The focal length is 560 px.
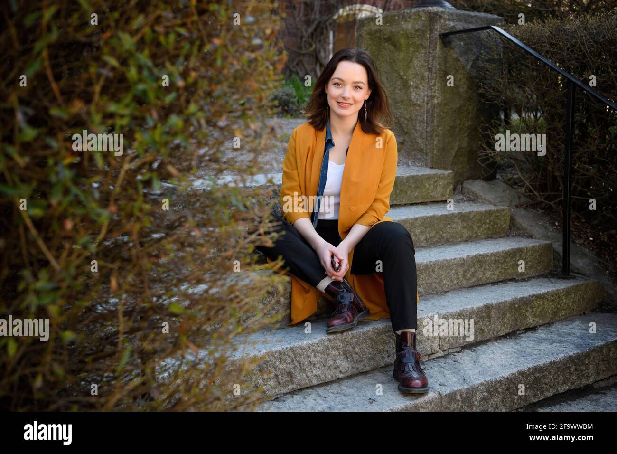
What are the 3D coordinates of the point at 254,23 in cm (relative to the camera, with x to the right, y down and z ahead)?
(-16, -59, 162)

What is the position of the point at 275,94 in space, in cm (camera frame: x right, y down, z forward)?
(-41, -165, 696)

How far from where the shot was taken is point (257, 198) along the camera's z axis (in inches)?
71.5

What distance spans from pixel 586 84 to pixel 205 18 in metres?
3.06

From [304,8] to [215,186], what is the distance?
28.4 feet

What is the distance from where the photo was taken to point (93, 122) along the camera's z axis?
128cm

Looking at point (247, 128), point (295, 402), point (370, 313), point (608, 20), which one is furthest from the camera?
point (608, 20)

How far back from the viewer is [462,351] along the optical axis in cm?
311

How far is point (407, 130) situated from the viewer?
4.48m

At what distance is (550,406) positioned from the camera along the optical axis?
10.0 feet

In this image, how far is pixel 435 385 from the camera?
2.69 m

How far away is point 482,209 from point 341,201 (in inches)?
60.6

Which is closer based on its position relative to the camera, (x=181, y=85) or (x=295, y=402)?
(x=181, y=85)

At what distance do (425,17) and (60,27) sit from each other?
3.42 meters

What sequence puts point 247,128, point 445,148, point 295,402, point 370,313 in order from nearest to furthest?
point 247,128 < point 295,402 < point 370,313 < point 445,148

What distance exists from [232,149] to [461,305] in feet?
6.57

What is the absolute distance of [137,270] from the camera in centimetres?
156

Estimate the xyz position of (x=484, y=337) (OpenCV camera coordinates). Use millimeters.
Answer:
(1024, 644, 3236)

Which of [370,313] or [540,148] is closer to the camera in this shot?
[370,313]

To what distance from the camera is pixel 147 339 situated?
159 cm

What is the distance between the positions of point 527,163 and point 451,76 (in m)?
0.89

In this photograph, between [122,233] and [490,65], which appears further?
[490,65]

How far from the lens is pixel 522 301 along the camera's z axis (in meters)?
3.39
